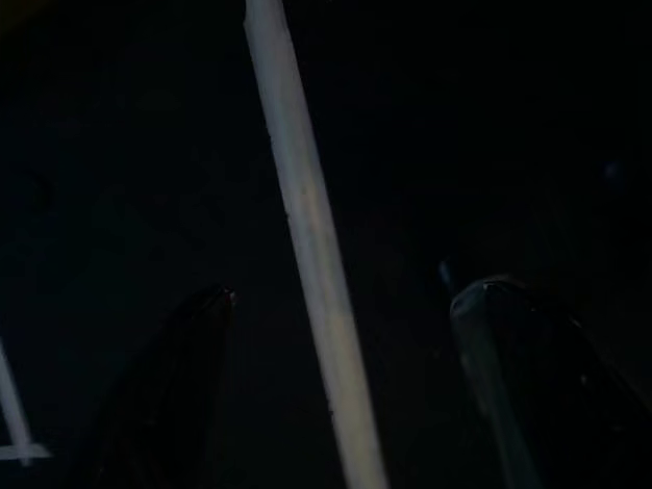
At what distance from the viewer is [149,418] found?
0.064 meters

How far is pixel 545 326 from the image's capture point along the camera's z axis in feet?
0.265

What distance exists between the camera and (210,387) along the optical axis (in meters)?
0.088

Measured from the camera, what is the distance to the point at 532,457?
0.078 m

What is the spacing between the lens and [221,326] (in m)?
0.094

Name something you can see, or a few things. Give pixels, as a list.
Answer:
- white strip (304, 246)

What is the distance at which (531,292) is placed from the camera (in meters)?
0.089

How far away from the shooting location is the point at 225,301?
96mm
